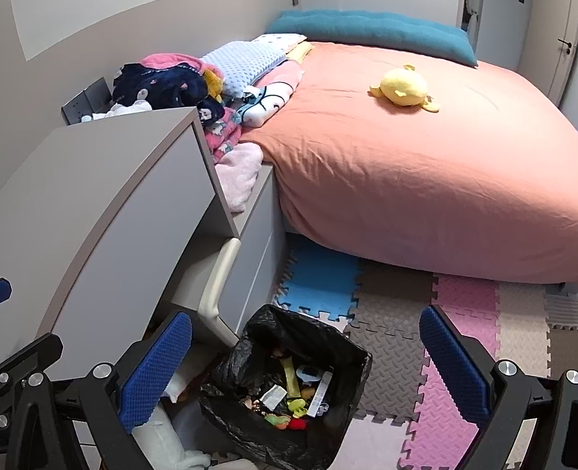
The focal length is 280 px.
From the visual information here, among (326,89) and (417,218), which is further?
(326,89)

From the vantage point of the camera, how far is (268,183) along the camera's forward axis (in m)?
0.780

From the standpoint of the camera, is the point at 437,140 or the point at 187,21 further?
the point at 187,21

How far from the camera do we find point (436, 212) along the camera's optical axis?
727mm

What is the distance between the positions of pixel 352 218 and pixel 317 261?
288 mm

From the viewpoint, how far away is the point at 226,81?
0.761 m

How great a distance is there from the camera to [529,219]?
61.6cm

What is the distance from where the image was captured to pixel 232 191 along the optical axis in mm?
653

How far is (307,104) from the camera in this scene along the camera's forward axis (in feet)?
2.958

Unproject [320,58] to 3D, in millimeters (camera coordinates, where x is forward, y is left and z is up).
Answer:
(1254, -154, 932)

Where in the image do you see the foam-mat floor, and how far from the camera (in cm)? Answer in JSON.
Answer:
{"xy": [400, 335], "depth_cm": 84.4}

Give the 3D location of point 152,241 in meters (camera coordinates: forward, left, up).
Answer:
(0.351, 0.188, -0.009)

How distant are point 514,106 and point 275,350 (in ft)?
4.936

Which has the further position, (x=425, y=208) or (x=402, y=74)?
(x=402, y=74)

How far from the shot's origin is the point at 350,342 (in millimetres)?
637

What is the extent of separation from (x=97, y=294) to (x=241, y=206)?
0.442 meters

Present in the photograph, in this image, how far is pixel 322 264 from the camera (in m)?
1.056

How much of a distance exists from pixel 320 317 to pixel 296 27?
1.726 metres
